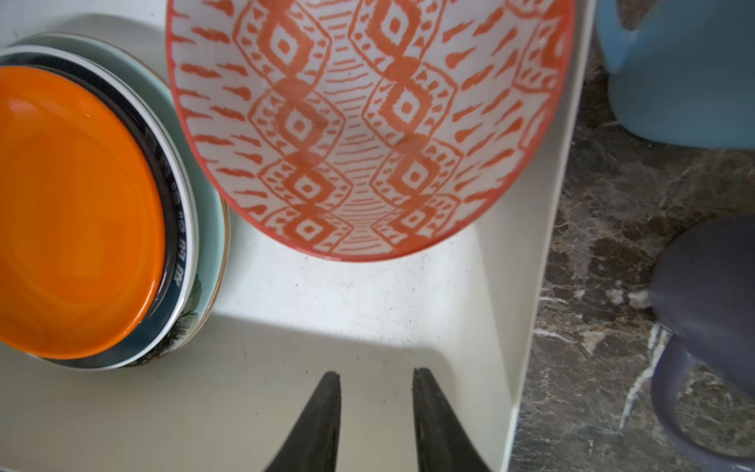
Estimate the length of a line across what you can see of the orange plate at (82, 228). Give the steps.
Physical size ≈ 14.0 cm
Edge pixels: (82, 87), (82, 356)
Size in the image = 356 − 87 = 269 px
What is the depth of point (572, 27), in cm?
6.8
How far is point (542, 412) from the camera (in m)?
0.176
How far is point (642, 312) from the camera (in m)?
0.158
